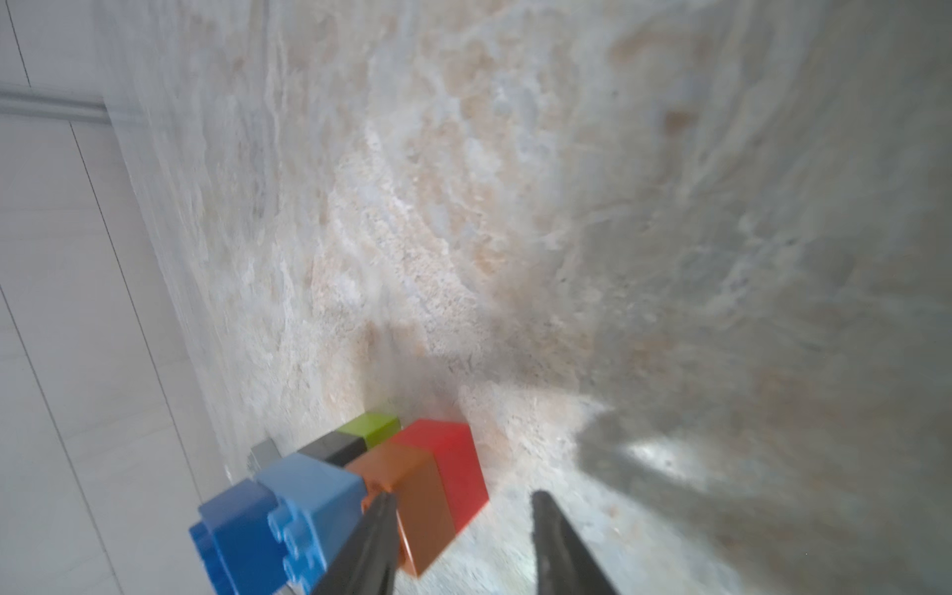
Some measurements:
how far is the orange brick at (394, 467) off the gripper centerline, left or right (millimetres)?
Left 23 mm.

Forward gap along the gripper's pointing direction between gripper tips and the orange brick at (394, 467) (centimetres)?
1.6 cm.

